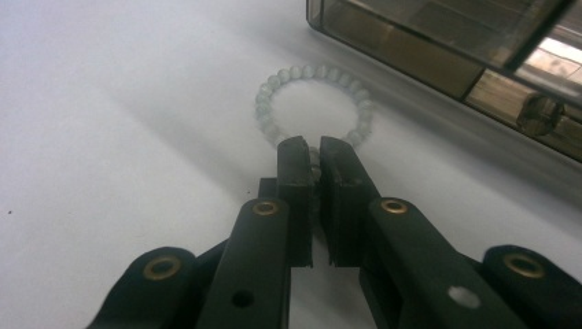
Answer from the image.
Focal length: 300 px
Query: How far does the camera sit from the spot at <243, 195>? (in millimeters) Just the number.
Result: 111
Query: So how far away from us is the small round knob at <537, 113> in this picture? (in millimeters) Just the number.
Result: 102
Query: How much is the distance from the small round knob at <537, 113> to the spot at <80, 14>? (in millimeters) Just the number.
Result: 217
Query: is the spot at <299, 303> behind the spot at <409, 124> depth-wise
Write 1 for yes and 0 for no.
Result: 0
Query: Depth reading at the spot at <36, 198>? (in millimeters) Just the number.
Result: 113
